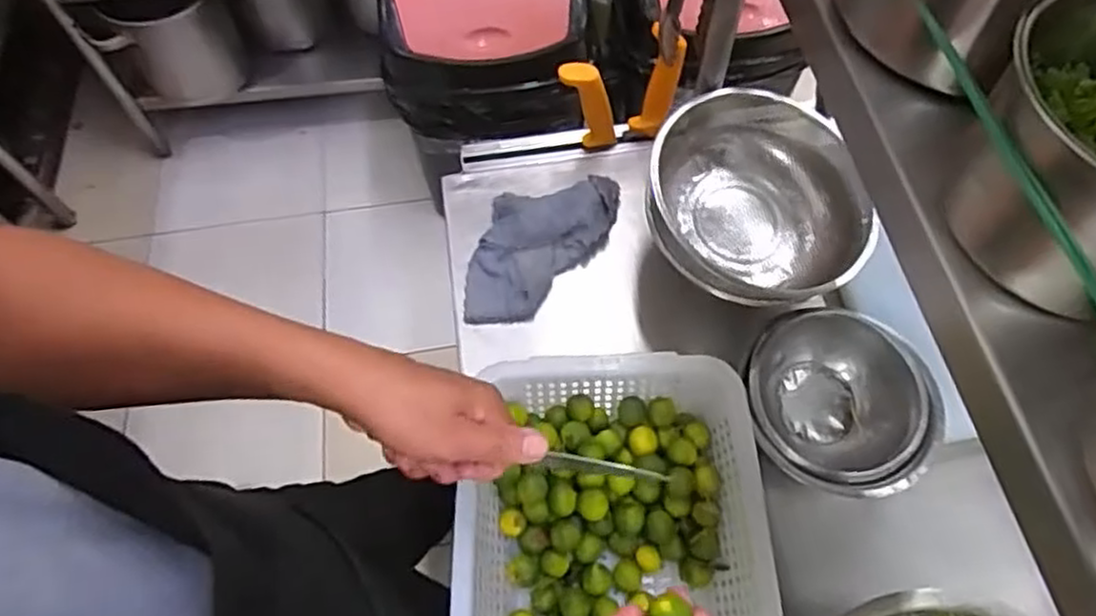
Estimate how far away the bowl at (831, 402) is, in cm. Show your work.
Opposite edges: (748, 402), (941, 402)
True size ≈ 17.5 cm
Size in pixels = 941 − 748 = 193 px
Focal length ≈ 730 px
Distance = focal length × true size / size in pixels = 730 × 17.5 / 193 = 66.2 cm
